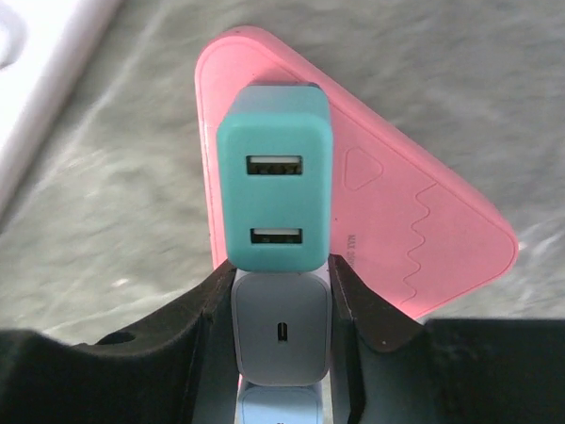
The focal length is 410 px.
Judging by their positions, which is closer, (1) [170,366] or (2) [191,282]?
(1) [170,366]

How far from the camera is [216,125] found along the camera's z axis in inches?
5.25

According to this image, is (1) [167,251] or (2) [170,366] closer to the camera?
(2) [170,366]

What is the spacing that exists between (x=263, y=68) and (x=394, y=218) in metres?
0.070

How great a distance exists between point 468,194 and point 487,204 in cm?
1.1

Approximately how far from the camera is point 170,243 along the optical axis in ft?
0.603

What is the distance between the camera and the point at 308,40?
0.502 feet

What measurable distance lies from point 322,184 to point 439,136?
102mm

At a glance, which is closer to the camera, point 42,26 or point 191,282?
point 42,26

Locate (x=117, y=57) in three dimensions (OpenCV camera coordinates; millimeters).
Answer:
(-59, -55, 147)

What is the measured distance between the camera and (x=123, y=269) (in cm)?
18.6

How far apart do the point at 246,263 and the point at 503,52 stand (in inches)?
5.54

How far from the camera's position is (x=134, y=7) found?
0.141 meters

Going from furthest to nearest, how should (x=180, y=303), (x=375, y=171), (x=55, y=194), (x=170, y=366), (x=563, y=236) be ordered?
(x=563, y=236) → (x=55, y=194) → (x=375, y=171) → (x=180, y=303) → (x=170, y=366)

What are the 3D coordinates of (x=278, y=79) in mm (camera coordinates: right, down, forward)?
(-1, -41, 126)

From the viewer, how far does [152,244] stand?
0.600ft

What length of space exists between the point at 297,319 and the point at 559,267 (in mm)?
189

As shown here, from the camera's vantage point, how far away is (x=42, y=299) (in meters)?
0.188

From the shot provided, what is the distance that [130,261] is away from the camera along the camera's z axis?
18.5 cm

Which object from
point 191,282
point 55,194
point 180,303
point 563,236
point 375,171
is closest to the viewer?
point 180,303

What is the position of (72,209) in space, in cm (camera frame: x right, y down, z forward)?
(-8.6, -0.1, 17.1)

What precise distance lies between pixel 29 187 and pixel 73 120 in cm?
3.4

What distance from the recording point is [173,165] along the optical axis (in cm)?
16.8
